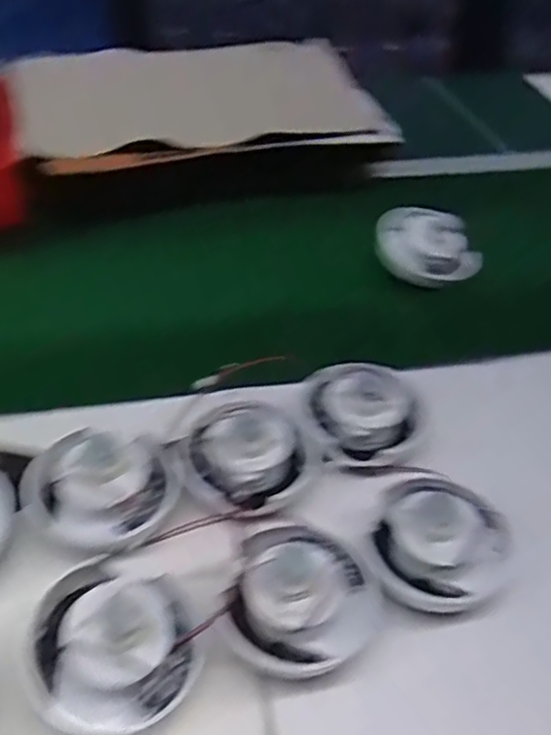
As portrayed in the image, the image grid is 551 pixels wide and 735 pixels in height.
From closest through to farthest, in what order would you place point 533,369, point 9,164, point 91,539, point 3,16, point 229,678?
1. point 229,678
2. point 91,539
3. point 533,369
4. point 9,164
5. point 3,16

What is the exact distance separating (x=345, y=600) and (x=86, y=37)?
2.23 m

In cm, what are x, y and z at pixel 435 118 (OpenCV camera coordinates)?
(28.4, -44.1, 126.1)

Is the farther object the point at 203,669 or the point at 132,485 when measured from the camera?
the point at 132,485

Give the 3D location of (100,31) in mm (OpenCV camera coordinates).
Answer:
(-542, -1038, 2241)

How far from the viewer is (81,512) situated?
518mm

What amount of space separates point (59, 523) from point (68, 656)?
0.12 metres

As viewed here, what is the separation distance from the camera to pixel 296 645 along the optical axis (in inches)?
17.83

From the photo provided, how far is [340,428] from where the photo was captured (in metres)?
0.58

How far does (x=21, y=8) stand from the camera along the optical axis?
2.19 m

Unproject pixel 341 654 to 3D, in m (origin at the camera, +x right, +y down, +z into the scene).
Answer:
(0.043, 0.188, 0.451)

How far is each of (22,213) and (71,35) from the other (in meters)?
1.65

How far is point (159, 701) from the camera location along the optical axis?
0.43m

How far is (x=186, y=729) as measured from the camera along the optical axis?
1.489ft

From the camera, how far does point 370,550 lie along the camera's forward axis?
0.50m

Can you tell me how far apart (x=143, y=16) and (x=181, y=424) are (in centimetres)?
196.9

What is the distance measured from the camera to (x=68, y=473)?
1.692 feet

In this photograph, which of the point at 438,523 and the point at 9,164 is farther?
the point at 9,164

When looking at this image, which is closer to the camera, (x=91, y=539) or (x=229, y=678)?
(x=229, y=678)

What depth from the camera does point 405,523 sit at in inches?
19.59

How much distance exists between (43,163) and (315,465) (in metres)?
0.55

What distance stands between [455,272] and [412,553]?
40.5cm

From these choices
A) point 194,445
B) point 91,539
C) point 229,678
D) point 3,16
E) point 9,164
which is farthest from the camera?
point 3,16
